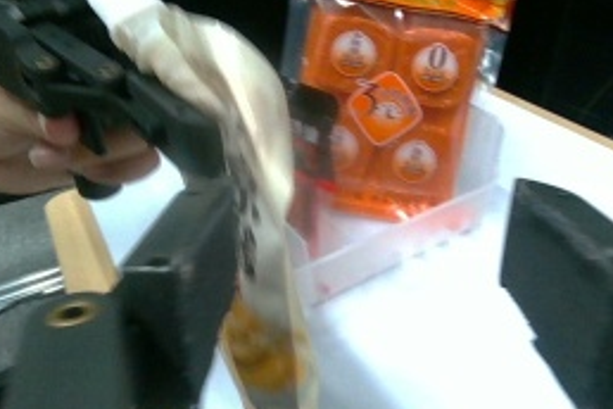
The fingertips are 216 millimeters off the work surface.
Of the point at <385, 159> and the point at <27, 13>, the point at <27, 13> is higher.
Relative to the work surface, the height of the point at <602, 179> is 0 millimeters.
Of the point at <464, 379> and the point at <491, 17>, the point at <491, 17> is higher.
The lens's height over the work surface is 284 millimeters.
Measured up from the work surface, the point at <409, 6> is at 174 millimeters.
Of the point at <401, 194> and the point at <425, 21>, the point at <401, 194> is lower.
